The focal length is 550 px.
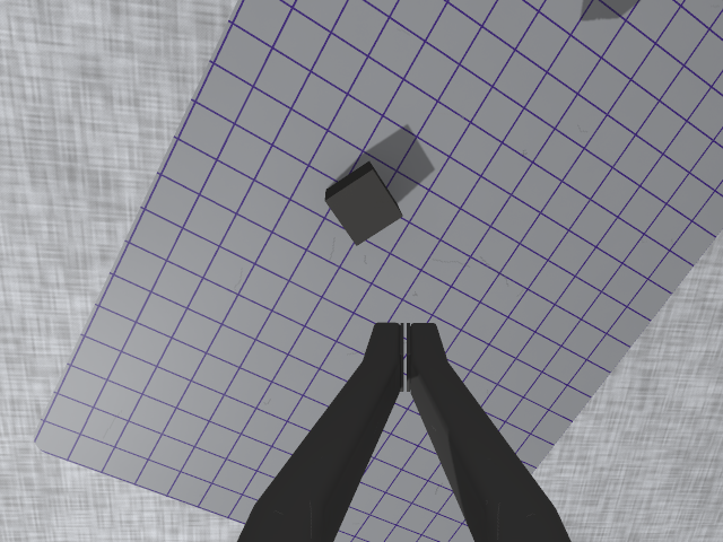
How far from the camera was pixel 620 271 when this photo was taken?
295mm

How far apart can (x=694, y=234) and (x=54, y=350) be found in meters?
0.35

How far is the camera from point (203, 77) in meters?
0.25

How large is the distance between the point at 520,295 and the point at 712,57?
0.15 m

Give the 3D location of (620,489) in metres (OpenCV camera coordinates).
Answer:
(0.171, 0.144, 0.349)

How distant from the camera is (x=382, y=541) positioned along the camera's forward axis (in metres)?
0.35

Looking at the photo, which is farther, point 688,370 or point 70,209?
point 688,370

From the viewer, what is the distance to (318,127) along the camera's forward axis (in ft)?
0.86

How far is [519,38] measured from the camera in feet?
0.83

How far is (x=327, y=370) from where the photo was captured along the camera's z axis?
0.31 m

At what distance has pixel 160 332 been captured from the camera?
295mm

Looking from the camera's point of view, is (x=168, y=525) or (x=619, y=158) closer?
(x=619, y=158)

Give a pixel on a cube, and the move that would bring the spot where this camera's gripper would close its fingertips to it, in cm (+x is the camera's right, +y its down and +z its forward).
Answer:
(363, 203), offset (-1.1, -4.9, 10.2)

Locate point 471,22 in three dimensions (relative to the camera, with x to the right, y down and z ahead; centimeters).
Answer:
(5.1, -11.5, 24.9)

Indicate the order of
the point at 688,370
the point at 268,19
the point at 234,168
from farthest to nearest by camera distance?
the point at 688,370 > the point at 234,168 > the point at 268,19

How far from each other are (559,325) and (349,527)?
18.2 cm

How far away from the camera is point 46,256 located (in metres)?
0.28

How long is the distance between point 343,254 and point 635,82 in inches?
6.63
